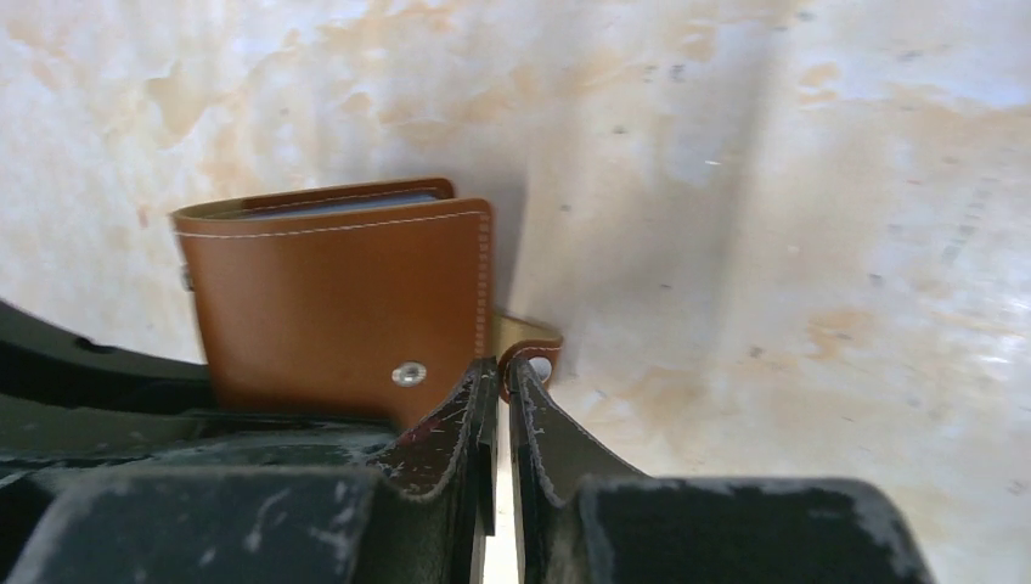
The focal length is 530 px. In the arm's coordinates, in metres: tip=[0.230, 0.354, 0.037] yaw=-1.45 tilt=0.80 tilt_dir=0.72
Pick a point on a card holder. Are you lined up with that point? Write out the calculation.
Card holder: pixel (342, 273)
Going straight down, the gripper lands at: (532, 349)
Gap right in the image: about -0.029 m
Gap up in the image: about 0.030 m
Image right, in the arm's axes = (cos(yaw), sin(yaw)) = (cos(-1.45), sin(-1.45)) = (0.121, -0.993)
Image up, in the arm's axes = (-sin(yaw), cos(yaw)) = (0.993, 0.121)
Move = gap right * image right + gap up * image up = -0.029 * (0.121, -0.993) + 0.030 * (0.993, 0.121) = (0.026, 0.032) m
Target = tip + move = (0.230, 0.354) + (0.026, 0.032) = (0.256, 0.386) m
Distance to move = sqrt(0.026^2 + 0.032^2) = 0.041 m
Lined up (within 0.02 m)? 0.041 >= 0.02, so no
